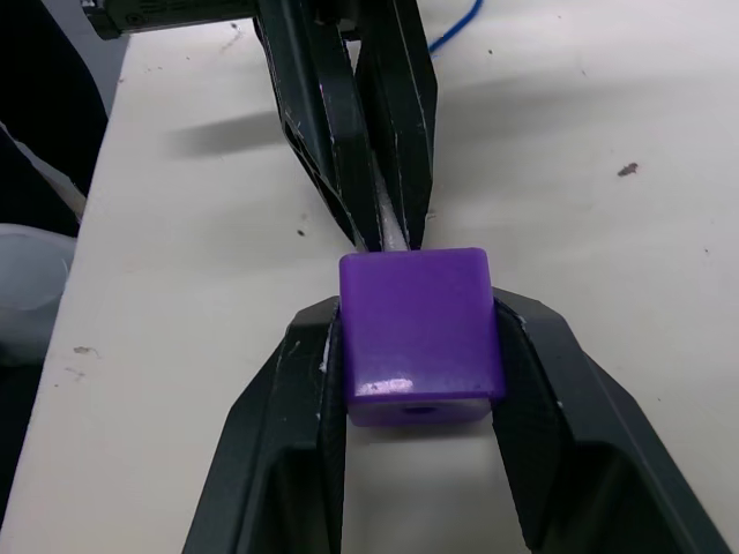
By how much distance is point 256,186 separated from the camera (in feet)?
0.455

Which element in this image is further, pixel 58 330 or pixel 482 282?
pixel 58 330

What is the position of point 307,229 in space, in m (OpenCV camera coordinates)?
(-0.017, -0.013, 0.128)

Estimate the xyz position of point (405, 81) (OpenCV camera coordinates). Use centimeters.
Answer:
(0.9, -4.4, 10.2)

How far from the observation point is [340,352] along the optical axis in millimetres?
79

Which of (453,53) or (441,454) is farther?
(453,53)

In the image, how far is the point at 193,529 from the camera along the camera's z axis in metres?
0.051

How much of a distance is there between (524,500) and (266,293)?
0.249ft

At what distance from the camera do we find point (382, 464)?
0.308 ft

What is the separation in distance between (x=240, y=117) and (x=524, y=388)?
13.3 cm

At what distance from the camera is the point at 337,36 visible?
0.103 meters

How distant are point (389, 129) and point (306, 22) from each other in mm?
31

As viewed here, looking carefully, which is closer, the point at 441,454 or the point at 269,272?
the point at 441,454

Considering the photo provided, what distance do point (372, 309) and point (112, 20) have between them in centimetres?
10.1

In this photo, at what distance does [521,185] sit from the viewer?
131 millimetres

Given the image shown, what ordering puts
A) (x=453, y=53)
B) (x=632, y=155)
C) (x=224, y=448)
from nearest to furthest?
1. (x=224, y=448)
2. (x=632, y=155)
3. (x=453, y=53)

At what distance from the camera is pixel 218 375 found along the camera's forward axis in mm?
107

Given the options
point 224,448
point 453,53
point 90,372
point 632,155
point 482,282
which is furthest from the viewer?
point 453,53

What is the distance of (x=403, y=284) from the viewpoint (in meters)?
0.085

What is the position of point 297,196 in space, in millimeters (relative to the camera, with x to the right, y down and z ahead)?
(-21, -23, 135)

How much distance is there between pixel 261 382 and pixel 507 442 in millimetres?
43

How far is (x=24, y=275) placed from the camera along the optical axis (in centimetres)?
28.3

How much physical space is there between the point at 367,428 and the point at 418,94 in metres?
0.076
